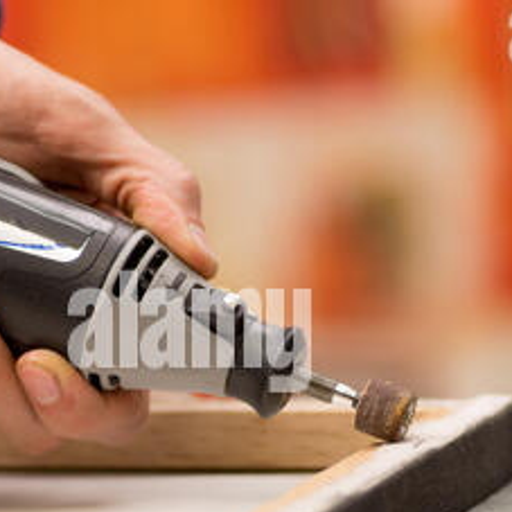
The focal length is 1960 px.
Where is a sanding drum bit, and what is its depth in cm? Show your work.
Pixel: (371, 404)
Opposite edges: (307, 382), (411, 418)
Size in pixels = sqrt((411 - 307)^2 + (418 - 382)^2) = 110 px
Physical size: about 3.1 cm
Distance = focal length * physical size / size in pixels = 1960 * 3.1 / 110 = 55.2 cm
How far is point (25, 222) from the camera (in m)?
0.559
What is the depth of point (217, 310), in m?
0.552
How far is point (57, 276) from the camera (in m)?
0.551
